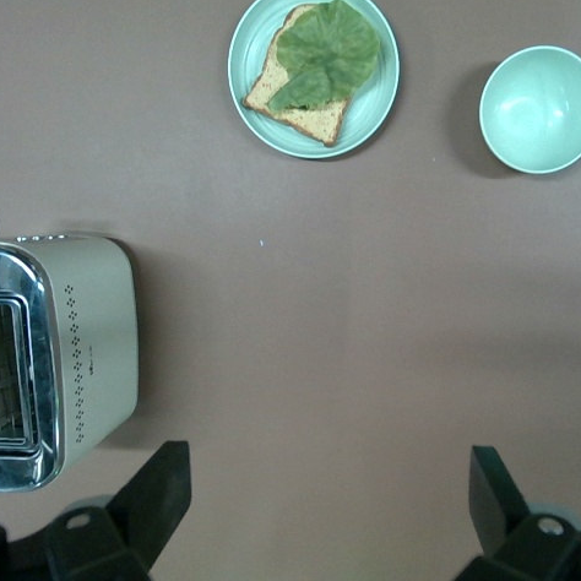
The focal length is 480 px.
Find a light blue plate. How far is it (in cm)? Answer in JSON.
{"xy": [262, 20], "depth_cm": 55.2}
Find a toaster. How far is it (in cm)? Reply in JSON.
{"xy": [50, 302], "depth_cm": 44.5}
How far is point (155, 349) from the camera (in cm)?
62.8
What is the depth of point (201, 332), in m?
0.623
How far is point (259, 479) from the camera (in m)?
0.652
